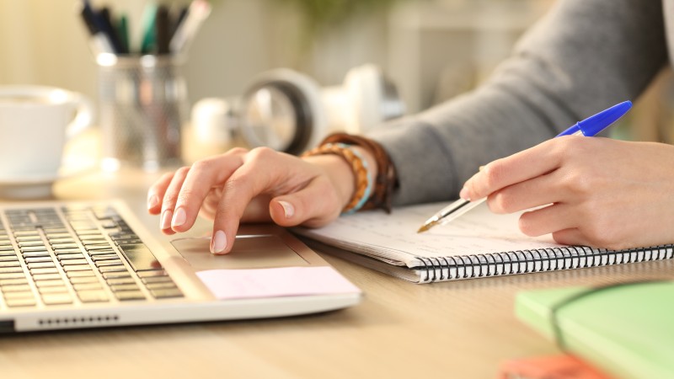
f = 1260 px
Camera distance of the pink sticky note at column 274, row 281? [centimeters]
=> 61.4 centimeters
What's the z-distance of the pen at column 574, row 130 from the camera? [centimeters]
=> 70.4 centimeters
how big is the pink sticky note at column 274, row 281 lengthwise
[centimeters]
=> 7.6 centimeters
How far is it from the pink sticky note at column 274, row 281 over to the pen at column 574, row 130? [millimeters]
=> 203 millimeters
